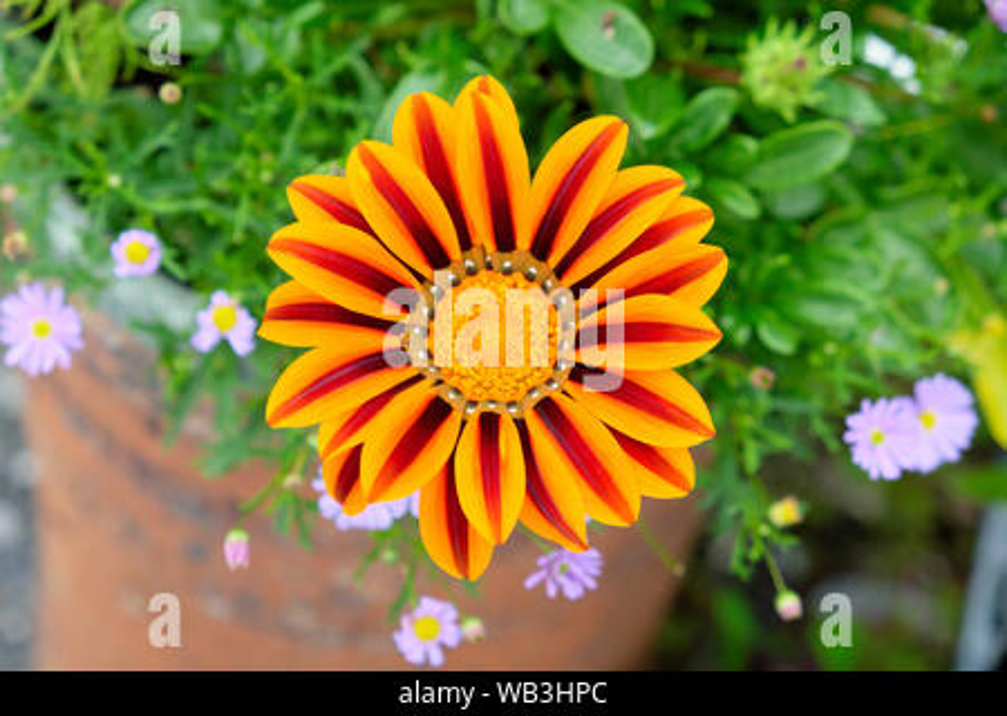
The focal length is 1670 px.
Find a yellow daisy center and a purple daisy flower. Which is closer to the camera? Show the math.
Yellow daisy center: pixel (495, 334), depth: about 29.3 cm
Purple daisy flower: pixel (368, 513), depth: about 32.3 cm
Comparison: 29.3 < 32.3
Answer: yellow daisy center
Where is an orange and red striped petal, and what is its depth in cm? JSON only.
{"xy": [491, 168], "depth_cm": 28.3}
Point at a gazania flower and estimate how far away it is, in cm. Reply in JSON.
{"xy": [497, 327], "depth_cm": 29.4}
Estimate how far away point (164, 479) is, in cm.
41.4
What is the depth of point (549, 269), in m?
0.300
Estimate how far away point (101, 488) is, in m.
0.436
